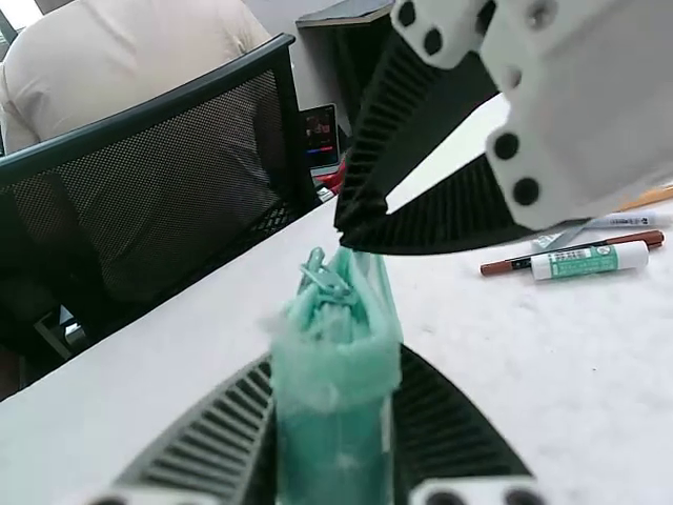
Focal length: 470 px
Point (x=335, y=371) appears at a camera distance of 10.3cm.
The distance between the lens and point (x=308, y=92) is 235.2cm.
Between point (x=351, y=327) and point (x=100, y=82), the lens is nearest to point (x=351, y=327).
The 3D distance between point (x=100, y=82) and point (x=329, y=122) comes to 81.3cm.
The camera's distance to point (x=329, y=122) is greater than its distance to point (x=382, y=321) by 136.9cm.
